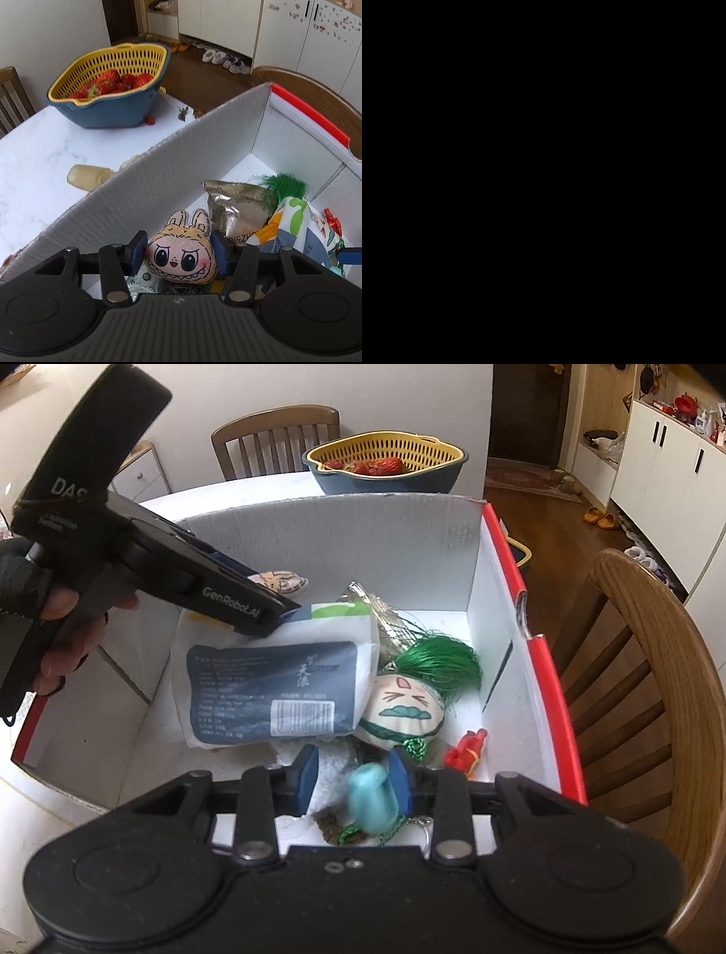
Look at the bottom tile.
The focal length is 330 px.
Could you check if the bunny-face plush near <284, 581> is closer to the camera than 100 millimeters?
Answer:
Nope
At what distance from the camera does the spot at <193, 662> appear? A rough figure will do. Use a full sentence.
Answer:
The distance from the camera to the spot at <193, 662> is 169 millimeters.
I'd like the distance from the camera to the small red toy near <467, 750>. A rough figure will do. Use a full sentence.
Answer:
The distance between the lens and the small red toy near <467, 750> is 183 millimeters.
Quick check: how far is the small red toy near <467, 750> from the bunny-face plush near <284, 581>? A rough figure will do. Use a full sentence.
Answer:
The estimated distance from the bunny-face plush near <284, 581> to the small red toy near <467, 750> is 161 millimeters.
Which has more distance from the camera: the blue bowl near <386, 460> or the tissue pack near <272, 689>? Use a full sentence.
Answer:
Measured from the camera, the farther of the tissue pack near <272, 689> and the blue bowl near <386, 460> is the blue bowl.
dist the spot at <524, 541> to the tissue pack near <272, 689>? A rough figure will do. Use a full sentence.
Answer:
The distance separating the spot at <524, 541> and the tissue pack near <272, 689> is roughly 1865 millimeters.
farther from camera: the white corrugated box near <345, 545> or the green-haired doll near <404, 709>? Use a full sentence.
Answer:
Out of the white corrugated box near <345, 545> and the green-haired doll near <404, 709>, the one further from the camera is the white corrugated box.
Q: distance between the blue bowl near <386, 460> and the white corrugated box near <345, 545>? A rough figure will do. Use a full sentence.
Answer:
Measured in 3D, the distance from the blue bowl near <386, 460> to the white corrugated box near <345, 545> is 232 millimeters.
